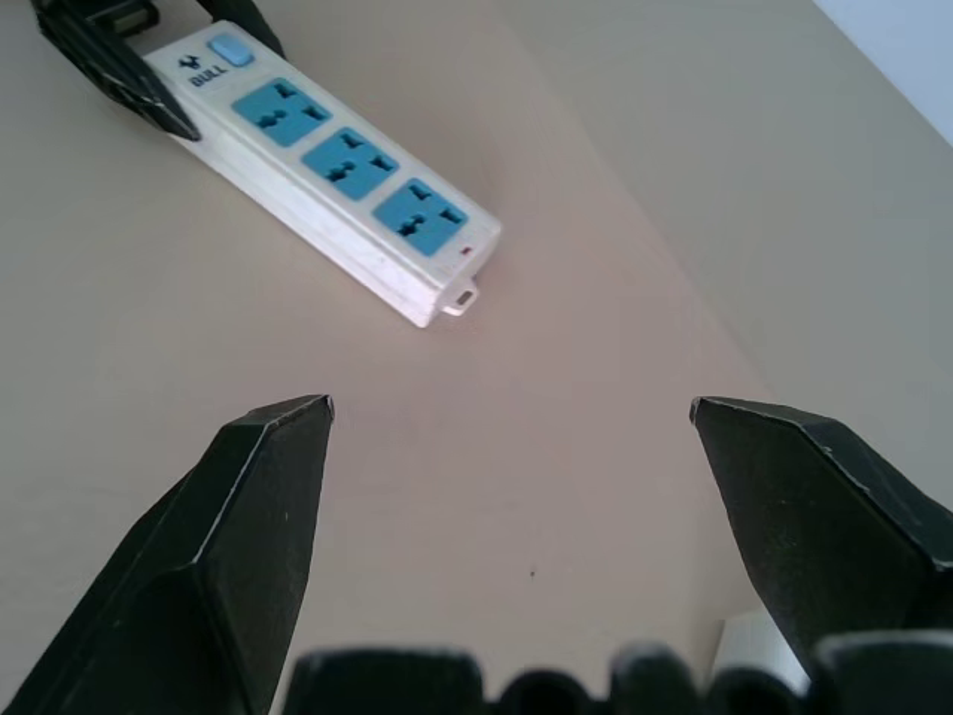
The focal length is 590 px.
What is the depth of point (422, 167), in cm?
29.1
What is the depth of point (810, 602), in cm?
7.3
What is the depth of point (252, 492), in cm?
6.9
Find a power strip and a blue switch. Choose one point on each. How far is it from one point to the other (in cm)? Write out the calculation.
Power strip: at (279, 137), depth ≈ 27.0 cm
Blue switch: at (227, 45), depth ≈ 28.4 cm
Gap in the image plane ≈ 5.8 cm
Depth gap = 28.4 − 27.0 = 1.4 cm
Total distance = √(gap in the image plane² + depth gap²) = √(5.8² + 1.4²) = 6.0 cm
